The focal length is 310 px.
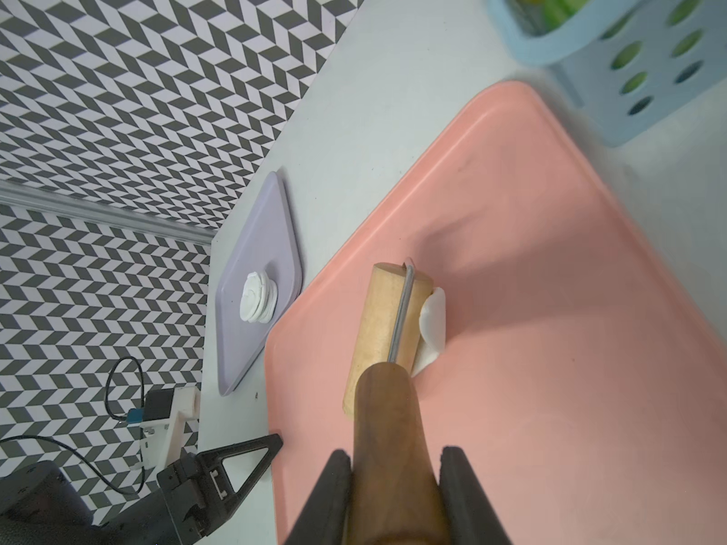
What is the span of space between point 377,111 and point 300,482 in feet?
1.162

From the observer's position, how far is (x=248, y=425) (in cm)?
42.0

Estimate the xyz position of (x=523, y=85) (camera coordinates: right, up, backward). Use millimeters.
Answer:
(94, 102, -178)

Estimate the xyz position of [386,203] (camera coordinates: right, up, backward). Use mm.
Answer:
(20, 53, -255)

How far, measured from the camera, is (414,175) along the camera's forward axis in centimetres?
23.7

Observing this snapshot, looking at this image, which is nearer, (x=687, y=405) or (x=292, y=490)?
(x=687, y=405)

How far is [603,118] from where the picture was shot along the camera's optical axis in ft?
0.404

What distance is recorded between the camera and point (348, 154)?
1.097ft

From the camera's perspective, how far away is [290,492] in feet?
1.020

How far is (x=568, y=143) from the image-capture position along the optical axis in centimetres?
15.2

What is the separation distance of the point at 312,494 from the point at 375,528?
15mm

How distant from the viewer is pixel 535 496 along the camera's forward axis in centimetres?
14.2

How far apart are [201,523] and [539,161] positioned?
379 mm

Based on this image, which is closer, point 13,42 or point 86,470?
point 13,42

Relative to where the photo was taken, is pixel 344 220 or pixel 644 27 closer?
pixel 644 27

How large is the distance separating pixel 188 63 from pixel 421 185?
16.06 inches

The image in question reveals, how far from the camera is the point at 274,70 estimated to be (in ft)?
1.499

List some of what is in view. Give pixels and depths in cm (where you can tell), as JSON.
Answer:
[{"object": "pink tray", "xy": [580, 329], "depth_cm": 14.3}, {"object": "wooden roller", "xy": [385, 326]}]
